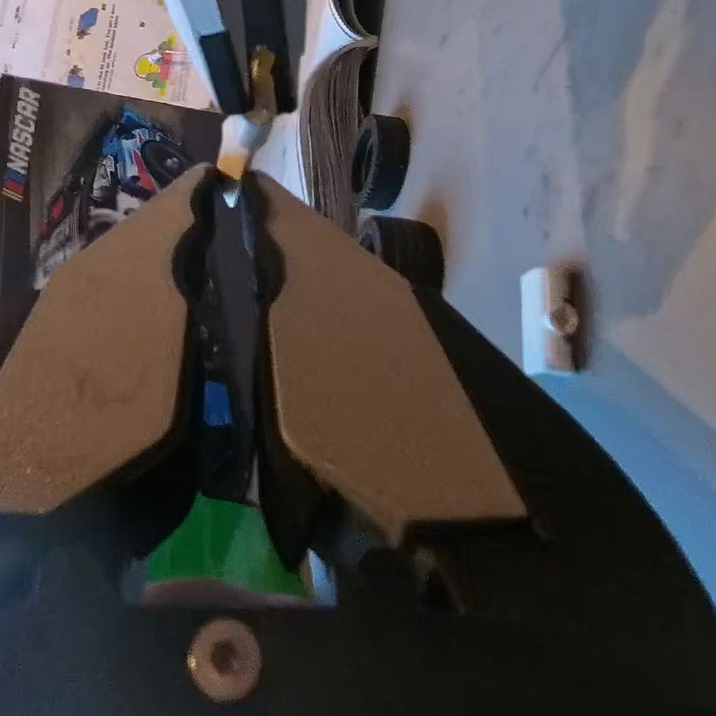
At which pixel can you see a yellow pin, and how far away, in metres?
(261, 65), 0.114 metres

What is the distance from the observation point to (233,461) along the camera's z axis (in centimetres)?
54.7

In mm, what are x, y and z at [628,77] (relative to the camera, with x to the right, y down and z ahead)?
(57, -62, 137)

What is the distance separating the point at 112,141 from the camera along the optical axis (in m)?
0.469

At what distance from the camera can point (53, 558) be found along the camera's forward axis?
0.199ft

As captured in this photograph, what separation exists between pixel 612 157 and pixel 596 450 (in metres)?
0.086

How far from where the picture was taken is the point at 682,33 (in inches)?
4.86

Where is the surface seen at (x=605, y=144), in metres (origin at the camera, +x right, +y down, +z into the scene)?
(0.054, -0.049, 0.144)

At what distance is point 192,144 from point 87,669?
1.643 feet

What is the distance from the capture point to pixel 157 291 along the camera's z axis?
0.090m

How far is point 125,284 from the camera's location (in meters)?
0.090

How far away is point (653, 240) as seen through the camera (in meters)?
0.131

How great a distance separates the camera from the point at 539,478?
0.255ft
